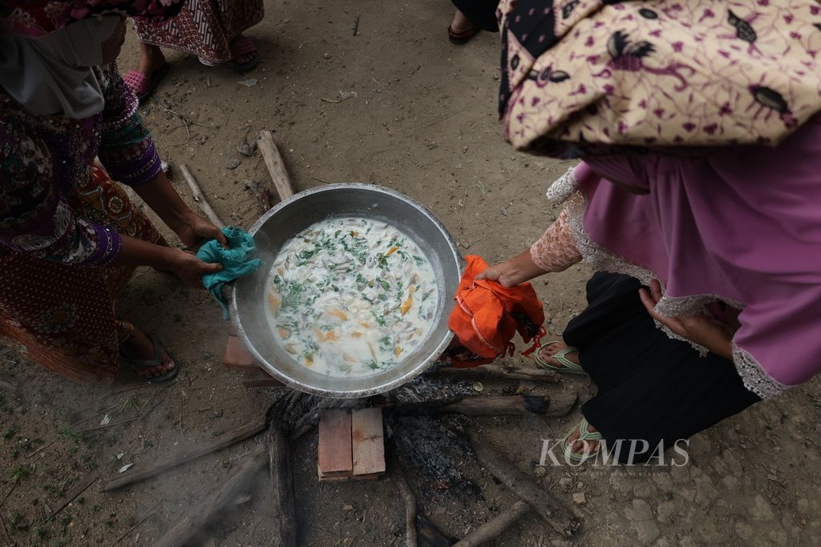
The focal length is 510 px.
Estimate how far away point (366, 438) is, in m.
2.412
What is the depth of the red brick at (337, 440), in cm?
240.0
